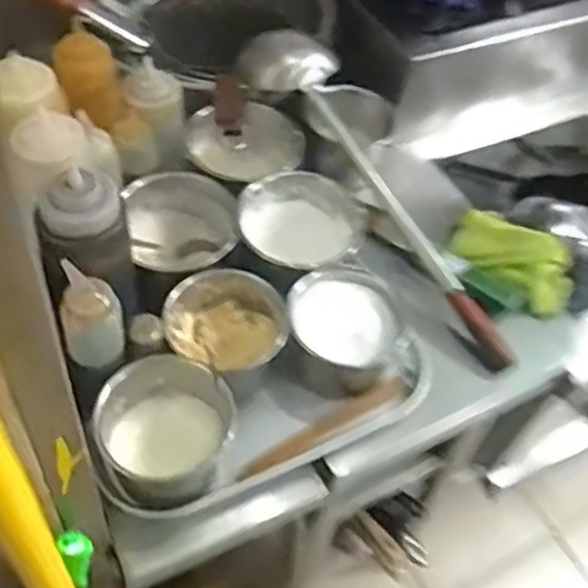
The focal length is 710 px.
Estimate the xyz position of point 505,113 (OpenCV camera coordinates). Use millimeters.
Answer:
(319, -273, 1070)

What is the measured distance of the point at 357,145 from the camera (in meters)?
0.937

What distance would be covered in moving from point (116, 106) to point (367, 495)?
0.612m

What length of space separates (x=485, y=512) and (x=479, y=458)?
1.508 ft

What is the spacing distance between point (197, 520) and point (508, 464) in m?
0.535

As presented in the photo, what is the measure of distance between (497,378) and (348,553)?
1.747ft

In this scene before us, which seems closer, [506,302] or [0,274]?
[0,274]

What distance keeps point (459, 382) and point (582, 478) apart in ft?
3.301

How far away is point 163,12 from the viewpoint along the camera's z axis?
100.9cm

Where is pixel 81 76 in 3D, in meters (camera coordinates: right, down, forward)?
(-0.215, -0.221, 0.709)

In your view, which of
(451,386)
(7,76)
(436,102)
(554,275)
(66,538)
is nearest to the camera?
(66,538)

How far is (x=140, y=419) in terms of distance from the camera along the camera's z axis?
68.4 cm

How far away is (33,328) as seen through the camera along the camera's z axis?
37.4 centimetres

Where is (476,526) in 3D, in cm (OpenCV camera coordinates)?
(35.9, 45.6, 144.2)

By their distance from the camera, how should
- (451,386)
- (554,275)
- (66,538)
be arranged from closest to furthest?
(66,538) < (451,386) < (554,275)

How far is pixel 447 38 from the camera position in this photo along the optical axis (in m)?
0.922

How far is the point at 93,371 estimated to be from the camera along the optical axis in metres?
0.636

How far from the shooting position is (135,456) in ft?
2.181

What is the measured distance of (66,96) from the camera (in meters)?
0.706

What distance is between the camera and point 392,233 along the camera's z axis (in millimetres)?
862

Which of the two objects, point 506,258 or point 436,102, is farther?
point 436,102

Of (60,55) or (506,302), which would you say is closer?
(60,55)

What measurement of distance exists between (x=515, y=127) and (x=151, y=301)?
0.641 metres
